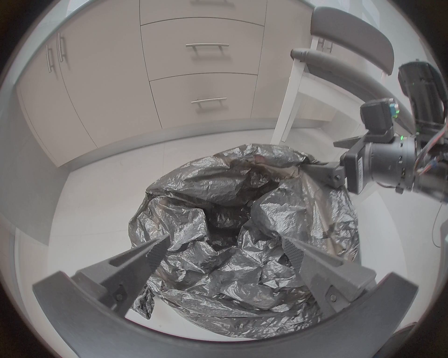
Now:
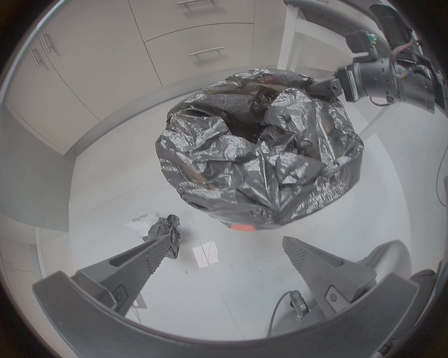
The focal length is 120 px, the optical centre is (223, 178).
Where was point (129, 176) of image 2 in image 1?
[114, 216]
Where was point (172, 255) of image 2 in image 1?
[145, 315]
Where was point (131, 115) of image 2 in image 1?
[128, 148]
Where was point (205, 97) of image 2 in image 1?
[186, 187]
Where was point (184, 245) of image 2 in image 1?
[160, 301]
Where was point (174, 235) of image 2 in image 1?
[149, 296]
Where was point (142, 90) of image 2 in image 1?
[142, 128]
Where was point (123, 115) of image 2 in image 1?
[121, 147]
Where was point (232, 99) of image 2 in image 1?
[217, 188]
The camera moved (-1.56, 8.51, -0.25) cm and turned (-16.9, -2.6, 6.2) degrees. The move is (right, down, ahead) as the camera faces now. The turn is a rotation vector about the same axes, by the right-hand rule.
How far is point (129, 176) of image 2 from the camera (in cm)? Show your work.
Match in image 1: (114, 216)
Lens distortion: too large to triangulate
Depth by eye ≈ 40.9 cm
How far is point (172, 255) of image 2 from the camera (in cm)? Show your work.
Match in image 1: (145, 315)
Lens distortion: too large to triangulate
Depth by eye ≈ 21.2 cm
